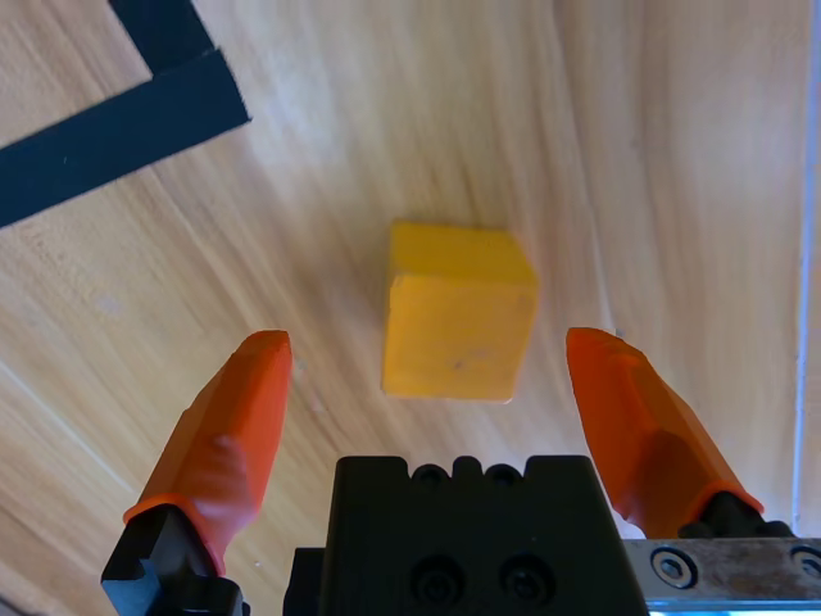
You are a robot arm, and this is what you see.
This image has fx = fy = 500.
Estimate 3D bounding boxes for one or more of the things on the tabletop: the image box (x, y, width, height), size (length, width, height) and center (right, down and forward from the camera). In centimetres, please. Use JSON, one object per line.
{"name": "yellow cube", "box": [382, 222, 155, 180], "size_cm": [4.0, 3.9, 3.9], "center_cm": [1.2, -0.1, 15.5]}

